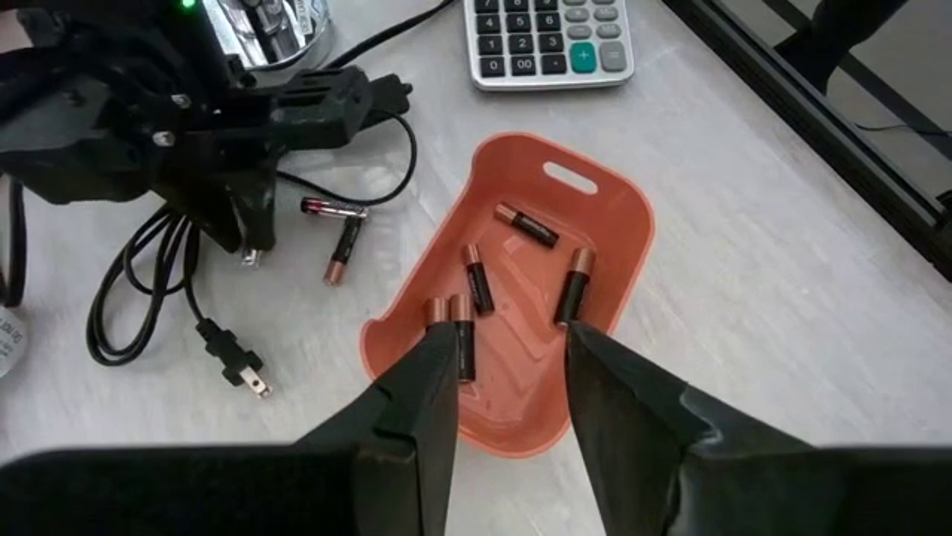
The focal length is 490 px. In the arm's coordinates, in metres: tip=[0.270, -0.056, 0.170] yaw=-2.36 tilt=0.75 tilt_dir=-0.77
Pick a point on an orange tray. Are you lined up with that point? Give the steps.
Orange tray: pixel (513, 404)
Spot straight below the gripper: (501, 419)
Offset right in the image: about 0.007 m
Offset up in the image: about 0.009 m
Image right, in the arm's axes = (cos(yaw), sin(yaw)) = (cos(-2.36), sin(-2.36)) = (-0.710, -0.704)
Image up, in the arm's axes = (-sin(yaw), cos(yaw)) = (0.704, -0.710)
Move = offset right * image right + offset up * image up = 0.007 * (-0.710, -0.704) + 0.009 * (0.704, -0.710) = (0.001, -0.011) m
Target = tip + move = (0.270, -0.056) + (0.001, -0.011) = (0.271, -0.067) m
Distance to move = sqrt(0.001^2 + (-0.011)^2) = 0.011 m
Lined up (within 0.02 m)? 0.011 < 0.02, so yes
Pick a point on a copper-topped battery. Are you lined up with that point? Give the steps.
Copper-topped battery: pixel (478, 277)
Spot straight below the gripper: (501, 419)
Offset right in the image: about -0.013 m
Offset up in the image: about 0.079 m
Image right, in the arm's axes = (cos(yaw), sin(yaw)) = (cos(-2.36), sin(-2.36)) = (-0.710, -0.704)
Image up, in the arm's axes = (-sin(yaw), cos(yaw)) = (0.704, -0.710)
Move = offset right * image right + offset up * image up = -0.013 * (-0.710, -0.704) + 0.079 * (0.704, -0.710) = (0.065, -0.047) m
Target = tip + move = (0.270, -0.056) + (0.065, -0.047) = (0.335, -0.103) m
Distance to move = sqrt(0.065^2 + (-0.047)^2) = 0.080 m
Lined up (within 0.02 m)? 0.080 >= 0.02, so no
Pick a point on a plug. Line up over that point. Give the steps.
Plug: pixel (243, 364)
Spot straight below the gripper: (501, 419)
Offset right in the image: about -0.139 m
Offset up in the image: about 0.026 m
Image right, in the arm's axes = (cos(yaw), sin(yaw)) = (cos(-2.36), sin(-2.36)) = (-0.710, -0.704)
Image up, in the arm's axes = (-sin(yaw), cos(yaw)) = (0.704, -0.710)
Move = offset right * image right + offset up * image up = -0.139 * (-0.710, -0.704) + 0.026 * (0.704, -0.710) = (0.117, 0.079) m
Target = tip + move = (0.270, -0.056) + (0.117, 0.079) = (0.387, 0.023) m
Distance to move = sqrt(0.117^2 + 0.079^2) = 0.141 m
Lined up before the move (within 0.02 m)? 0.141 >= 0.02, so no
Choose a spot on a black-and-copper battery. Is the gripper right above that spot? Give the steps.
Black-and-copper battery: pixel (583, 258)
Spot straight below the gripper: (501, 419)
Offset right in the image: about 0.050 m
Offset up in the image: about 0.091 m
Image right, in the arm's axes = (cos(yaw), sin(yaw)) = (cos(-2.36), sin(-2.36)) = (-0.710, -0.704)
Image up, in the arm's axes = (-sin(yaw), cos(yaw)) = (0.704, -0.710)
Move = offset right * image right + offset up * image up = 0.050 * (-0.710, -0.704) + 0.091 * (0.704, -0.710) = (0.029, -0.100) m
Target = tip + move = (0.270, -0.056) + (0.029, -0.100) = (0.299, -0.156) m
Distance to move = sqrt(0.029^2 + (-0.100)^2) = 0.104 m
Lined up (within 0.02 m)? 0.104 >= 0.02, so no
